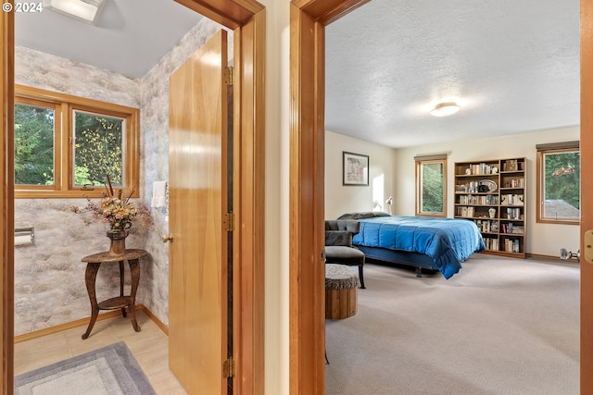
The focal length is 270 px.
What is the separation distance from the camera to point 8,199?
67 centimetres

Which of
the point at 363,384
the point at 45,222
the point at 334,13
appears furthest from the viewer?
the point at 45,222

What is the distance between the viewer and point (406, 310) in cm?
280

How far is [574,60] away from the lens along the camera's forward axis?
246 cm

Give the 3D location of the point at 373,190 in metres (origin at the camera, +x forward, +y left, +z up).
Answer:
(6.50, -1.89, 0.18)

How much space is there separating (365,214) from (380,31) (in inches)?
150

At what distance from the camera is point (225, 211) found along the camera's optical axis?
4.33 feet

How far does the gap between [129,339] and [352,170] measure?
4.79 m

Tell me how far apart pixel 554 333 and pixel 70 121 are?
4785 mm

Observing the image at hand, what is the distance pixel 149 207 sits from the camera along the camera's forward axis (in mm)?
2674

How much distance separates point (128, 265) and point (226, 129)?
7.58 feet

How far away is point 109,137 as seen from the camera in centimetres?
279

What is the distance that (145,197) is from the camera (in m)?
2.78

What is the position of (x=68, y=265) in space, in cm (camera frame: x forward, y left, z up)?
(245, 210, -63)

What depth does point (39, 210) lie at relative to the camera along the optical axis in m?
2.32

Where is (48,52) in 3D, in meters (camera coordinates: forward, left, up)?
(2.32, 2.16, 1.27)

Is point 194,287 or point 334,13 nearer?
point 334,13

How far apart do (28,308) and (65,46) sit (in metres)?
2.23

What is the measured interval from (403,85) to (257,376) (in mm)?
3137

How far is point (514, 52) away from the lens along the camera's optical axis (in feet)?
7.67

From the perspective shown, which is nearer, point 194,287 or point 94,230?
point 194,287

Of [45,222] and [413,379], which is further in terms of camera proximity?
[45,222]

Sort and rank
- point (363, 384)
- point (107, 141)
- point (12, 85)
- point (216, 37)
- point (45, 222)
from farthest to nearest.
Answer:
point (107, 141) → point (45, 222) → point (363, 384) → point (216, 37) → point (12, 85)
